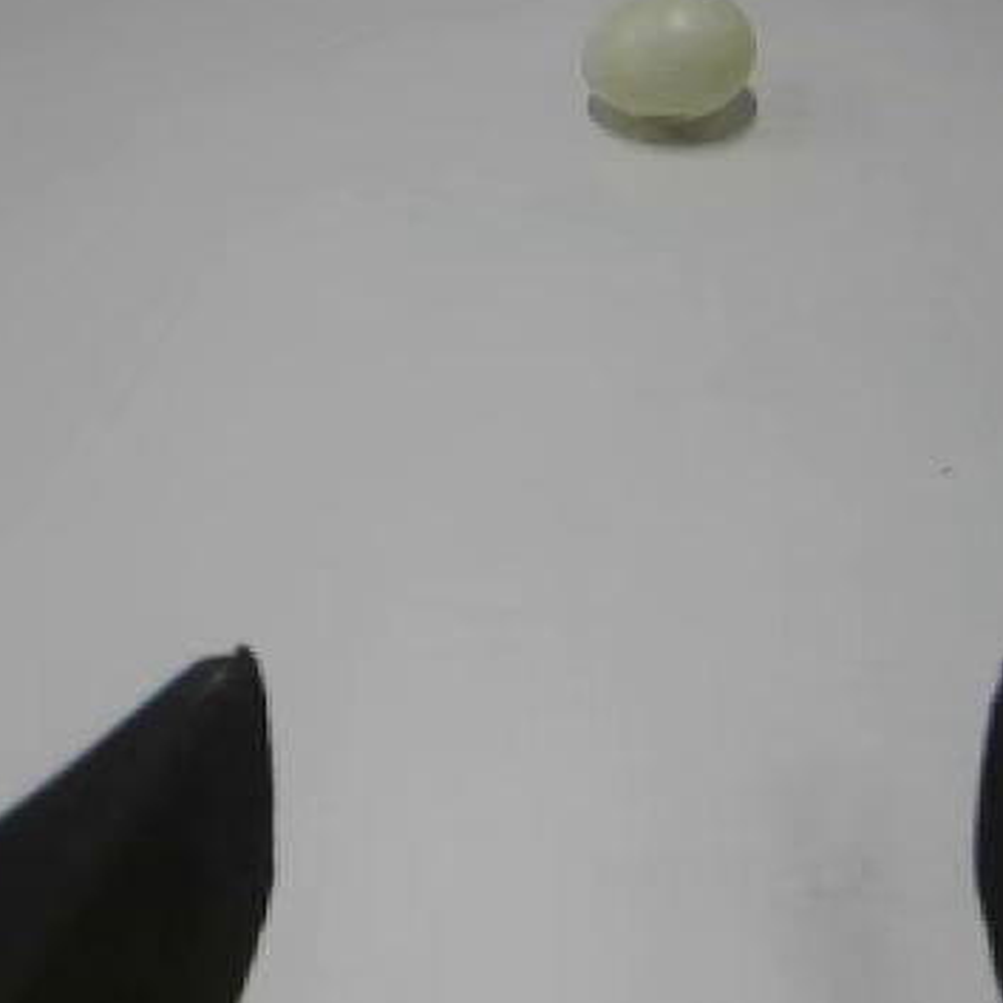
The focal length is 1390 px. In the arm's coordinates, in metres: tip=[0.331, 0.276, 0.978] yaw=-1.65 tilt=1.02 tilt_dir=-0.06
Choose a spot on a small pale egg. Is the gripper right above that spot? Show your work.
Small pale egg: at (672, 52)
Where the gripper would land: below the picture
Gap right in the picture ≈ 0.018 m
Gap up in the picture ≈ 0.316 m
Picture right, in the arm's axes = (cos(yaw), sin(yaw)) = (cos(-1.65), sin(-1.65)) = (-0.079, -0.997)
Picture up, in the arm's axes = (-sin(yaw), cos(yaw)) = (0.997, -0.079)
Move = gap right × picture right + gap up × picture up = 0.018 × (-0.079, -0.997) + 0.316 × (0.997, -0.079) = (0.314, -0.043) m
Target = tip + move = (0.331, 0.276) + (0.314, -0.043) = (0.645, 0.233) m
Distance to move = √(0.314² + (-0.043)²) = 0.317 m
Lined up (within 0.02 m)? 0.317 ≥ 0.02, so no
